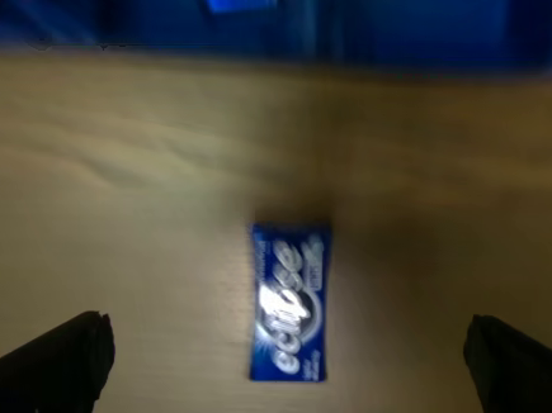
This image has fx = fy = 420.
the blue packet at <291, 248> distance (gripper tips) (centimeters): 7.8
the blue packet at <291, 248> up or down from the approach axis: down
